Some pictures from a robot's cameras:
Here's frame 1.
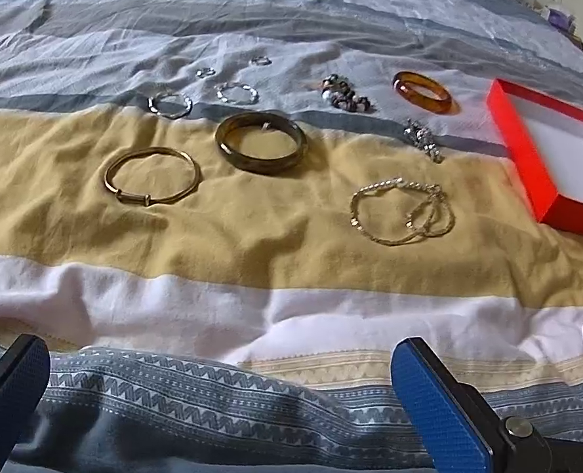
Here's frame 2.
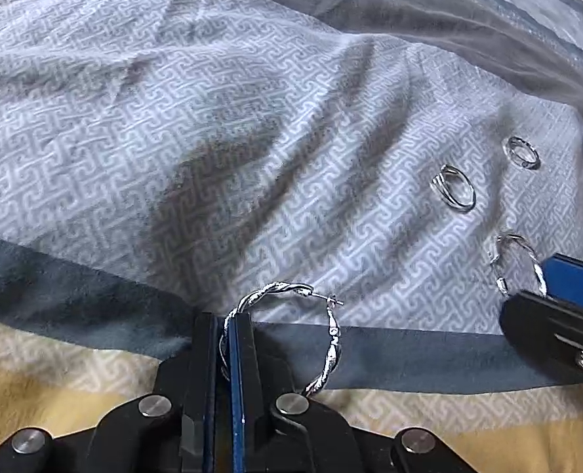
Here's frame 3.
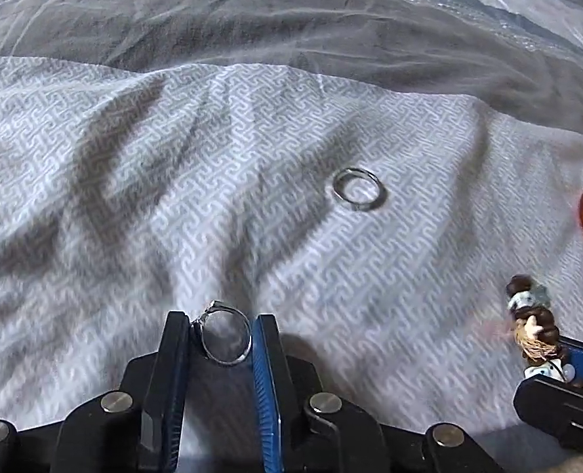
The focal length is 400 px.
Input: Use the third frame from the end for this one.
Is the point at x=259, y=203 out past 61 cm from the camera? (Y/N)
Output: N
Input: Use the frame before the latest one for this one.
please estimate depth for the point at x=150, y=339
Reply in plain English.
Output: The estimated depth of the point at x=150, y=339 from the camera is 9.8 cm.
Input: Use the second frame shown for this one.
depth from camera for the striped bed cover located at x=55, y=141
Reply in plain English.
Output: Relative to the camera, the striped bed cover located at x=55, y=141 sits at a depth of 11.7 cm.
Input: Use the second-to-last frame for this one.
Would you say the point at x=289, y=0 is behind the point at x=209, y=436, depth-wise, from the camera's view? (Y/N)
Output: Y
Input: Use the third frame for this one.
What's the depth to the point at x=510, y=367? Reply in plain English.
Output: Measured from the camera, the point at x=510, y=367 is 13.8 cm away.
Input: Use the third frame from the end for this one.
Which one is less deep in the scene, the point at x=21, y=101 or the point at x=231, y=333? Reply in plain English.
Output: Of the point at x=21, y=101 and the point at x=231, y=333, the shallower in depth is the point at x=231, y=333.
